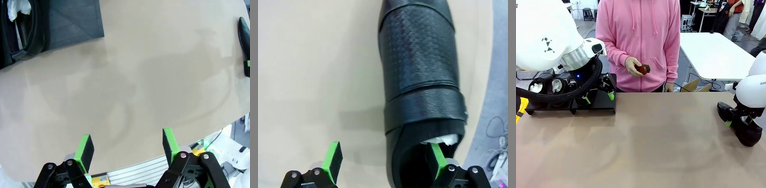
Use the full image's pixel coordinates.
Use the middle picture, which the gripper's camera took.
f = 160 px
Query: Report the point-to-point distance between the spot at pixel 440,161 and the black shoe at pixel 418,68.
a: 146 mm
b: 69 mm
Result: b: 69 mm
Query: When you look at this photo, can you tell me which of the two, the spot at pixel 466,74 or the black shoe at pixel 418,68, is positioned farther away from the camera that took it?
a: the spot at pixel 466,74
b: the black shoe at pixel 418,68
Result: a: the spot at pixel 466,74
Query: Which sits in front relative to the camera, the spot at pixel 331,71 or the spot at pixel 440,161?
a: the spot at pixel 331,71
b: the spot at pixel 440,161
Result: b: the spot at pixel 440,161
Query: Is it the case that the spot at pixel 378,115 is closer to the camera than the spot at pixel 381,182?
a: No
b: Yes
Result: b: Yes
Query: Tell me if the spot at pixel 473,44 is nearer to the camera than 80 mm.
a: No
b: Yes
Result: a: No
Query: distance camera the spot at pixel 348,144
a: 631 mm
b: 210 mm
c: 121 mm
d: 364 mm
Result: b: 210 mm
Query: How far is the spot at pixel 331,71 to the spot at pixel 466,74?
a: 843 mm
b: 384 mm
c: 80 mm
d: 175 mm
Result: d: 175 mm
